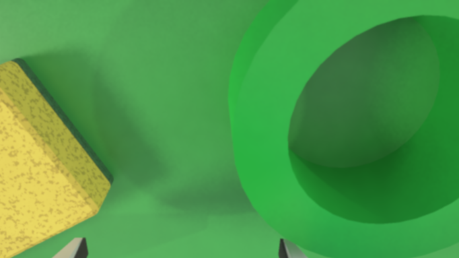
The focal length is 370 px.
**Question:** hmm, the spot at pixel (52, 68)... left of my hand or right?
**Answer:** Should be left.

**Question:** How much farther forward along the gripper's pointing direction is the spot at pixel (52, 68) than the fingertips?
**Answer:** Still 3.3 centimeters.

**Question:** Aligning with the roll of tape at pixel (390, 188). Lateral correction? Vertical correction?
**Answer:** Correction is 9.2 centimeters to the right and 3.0 centimeters up.

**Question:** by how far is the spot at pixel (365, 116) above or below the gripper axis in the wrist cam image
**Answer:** Jog 5.4 centimeters up.

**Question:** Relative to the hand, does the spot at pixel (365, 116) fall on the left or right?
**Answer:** Hmm, right.

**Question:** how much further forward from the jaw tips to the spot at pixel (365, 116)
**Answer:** 2.9 centimeters ahead.

